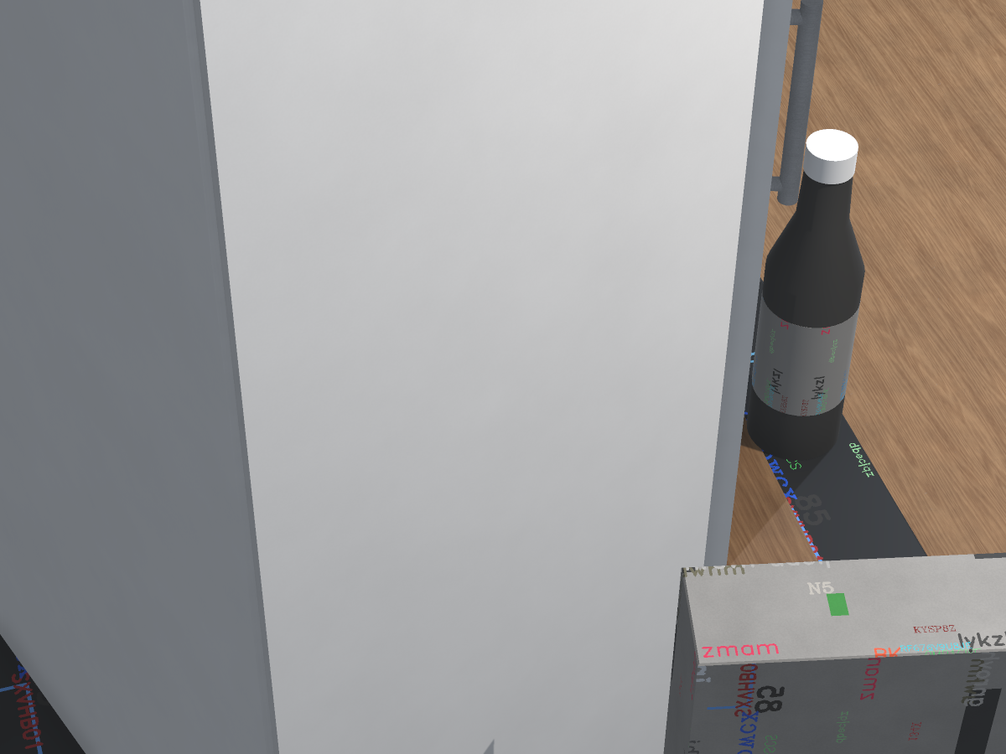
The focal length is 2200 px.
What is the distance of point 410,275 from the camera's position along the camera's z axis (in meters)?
0.80

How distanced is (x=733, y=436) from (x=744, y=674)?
12.0cm

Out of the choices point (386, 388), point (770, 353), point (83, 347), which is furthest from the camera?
point (770, 353)

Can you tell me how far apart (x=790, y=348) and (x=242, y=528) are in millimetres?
584

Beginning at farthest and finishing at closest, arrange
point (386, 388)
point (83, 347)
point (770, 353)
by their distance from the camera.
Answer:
point (770, 353) → point (83, 347) → point (386, 388)

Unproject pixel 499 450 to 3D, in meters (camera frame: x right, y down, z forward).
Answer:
(-0.002, 0.030, 0.900)

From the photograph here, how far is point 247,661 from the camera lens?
90.2cm

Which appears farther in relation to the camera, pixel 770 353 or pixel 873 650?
pixel 770 353

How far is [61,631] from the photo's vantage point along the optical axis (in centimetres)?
116.3

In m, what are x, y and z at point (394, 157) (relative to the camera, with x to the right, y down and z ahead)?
(-0.037, -0.076, 0.761)

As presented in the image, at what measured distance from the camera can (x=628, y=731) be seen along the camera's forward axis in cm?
110.9

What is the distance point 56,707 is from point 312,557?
0.44 m

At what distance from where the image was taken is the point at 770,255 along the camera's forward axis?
1.33 m

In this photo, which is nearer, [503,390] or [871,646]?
[503,390]

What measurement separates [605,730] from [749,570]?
165 millimetres

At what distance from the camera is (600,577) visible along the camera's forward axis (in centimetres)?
100.6

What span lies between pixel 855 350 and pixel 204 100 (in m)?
1.74

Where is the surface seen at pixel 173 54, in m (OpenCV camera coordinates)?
(-0.104, -0.102, 0.695)

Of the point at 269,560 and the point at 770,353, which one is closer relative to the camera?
the point at 269,560

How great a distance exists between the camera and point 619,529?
3.252ft

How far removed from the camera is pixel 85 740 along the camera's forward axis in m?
1.23

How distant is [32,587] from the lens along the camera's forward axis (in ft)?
3.87

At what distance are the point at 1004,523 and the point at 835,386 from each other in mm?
885
